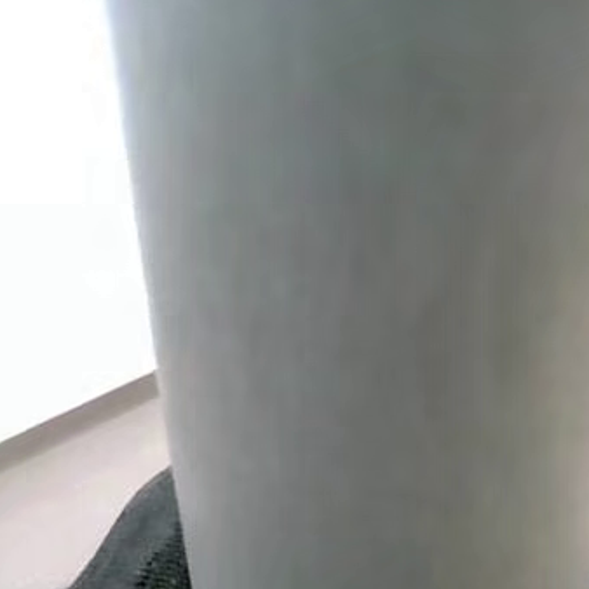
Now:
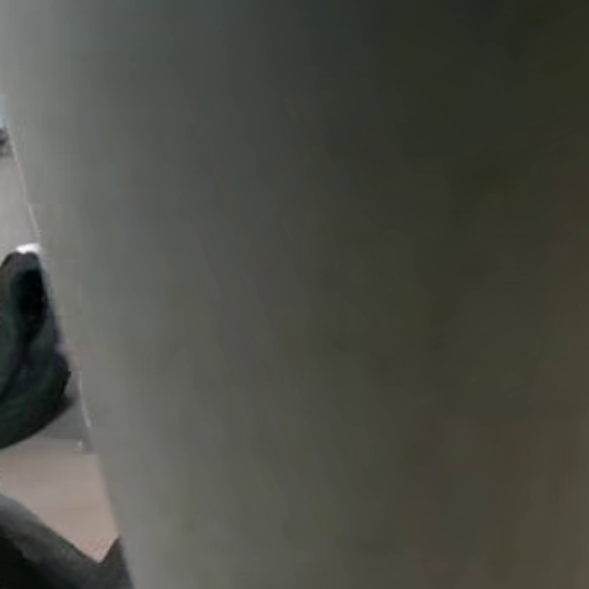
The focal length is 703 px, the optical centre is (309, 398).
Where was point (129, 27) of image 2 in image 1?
out of view
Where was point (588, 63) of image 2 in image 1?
out of view
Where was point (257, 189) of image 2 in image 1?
out of view
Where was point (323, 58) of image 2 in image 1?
out of view
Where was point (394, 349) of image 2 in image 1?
out of view
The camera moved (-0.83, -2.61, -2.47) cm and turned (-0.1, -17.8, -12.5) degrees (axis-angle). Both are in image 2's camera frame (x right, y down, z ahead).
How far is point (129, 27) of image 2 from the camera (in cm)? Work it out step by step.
Same point in image 1: out of view, so can't triangulate
Depth by eye: about 3.7 cm
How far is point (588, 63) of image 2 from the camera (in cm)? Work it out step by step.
Same point in image 1: out of view, so can't triangulate
Depth by eye: about 3.5 cm
